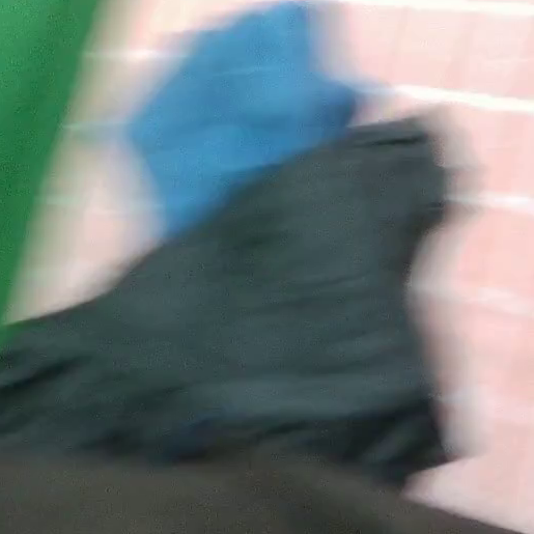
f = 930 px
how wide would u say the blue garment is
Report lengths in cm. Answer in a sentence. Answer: I'd estimate 13.3 centimetres.
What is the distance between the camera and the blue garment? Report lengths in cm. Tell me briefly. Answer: About 49.7 centimetres.
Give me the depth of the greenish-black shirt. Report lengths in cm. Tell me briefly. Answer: Approximately 46.5 centimetres.
